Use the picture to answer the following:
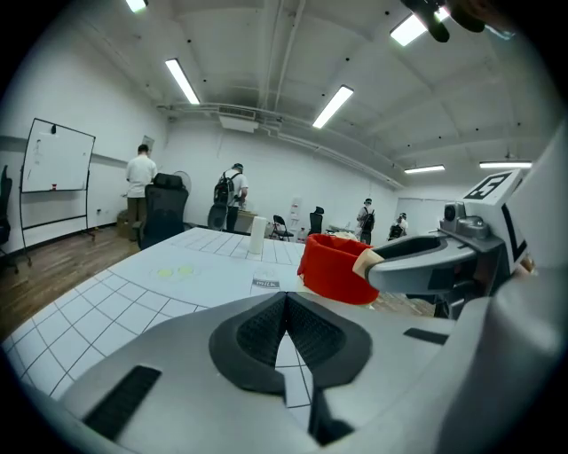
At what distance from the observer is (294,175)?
143.65 inches

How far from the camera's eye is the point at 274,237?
3.39 metres

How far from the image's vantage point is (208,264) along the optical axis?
42.6cm

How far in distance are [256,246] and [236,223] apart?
318.6 cm

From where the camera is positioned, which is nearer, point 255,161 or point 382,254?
point 382,254

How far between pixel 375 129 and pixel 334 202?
8.149 ft

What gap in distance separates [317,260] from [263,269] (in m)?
0.32

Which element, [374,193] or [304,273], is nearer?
[304,273]

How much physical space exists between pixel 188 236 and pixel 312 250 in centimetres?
70.3

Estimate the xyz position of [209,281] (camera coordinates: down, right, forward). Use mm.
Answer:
(158, -218, 339)

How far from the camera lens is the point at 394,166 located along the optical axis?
10.378 feet

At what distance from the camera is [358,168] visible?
144.72 inches

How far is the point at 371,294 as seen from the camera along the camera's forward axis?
198mm

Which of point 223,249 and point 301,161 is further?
point 301,161

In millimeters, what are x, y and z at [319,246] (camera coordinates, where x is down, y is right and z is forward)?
(36, 62, 231)

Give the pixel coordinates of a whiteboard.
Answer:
[56,160]

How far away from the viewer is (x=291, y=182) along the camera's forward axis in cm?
366.2

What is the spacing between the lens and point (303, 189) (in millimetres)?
3746
